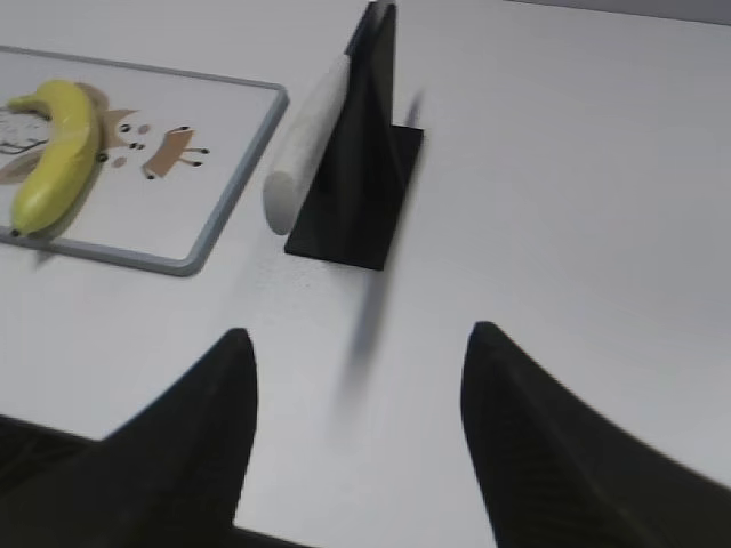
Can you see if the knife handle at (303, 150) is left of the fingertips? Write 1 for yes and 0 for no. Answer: 1
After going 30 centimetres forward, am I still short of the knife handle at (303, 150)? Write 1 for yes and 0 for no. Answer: 0
